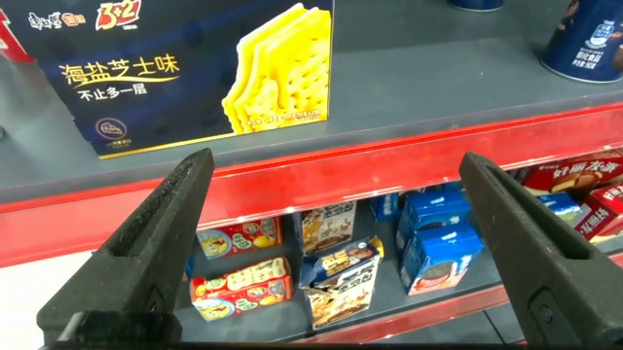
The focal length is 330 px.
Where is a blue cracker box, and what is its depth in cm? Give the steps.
Position in the image: (444, 248)
Edge pixels: (401, 266), (480, 250)
Apparent span = sqrt((480 - 401)**2 + (266 - 250)**2) = 81 px
True span ~ 12.7 cm
Depth = focal length * true span / apparent span = 330 * 12.7 / 81 = 51.7 cm
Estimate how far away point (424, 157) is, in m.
0.23
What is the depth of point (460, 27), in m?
0.35
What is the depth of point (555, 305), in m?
0.08
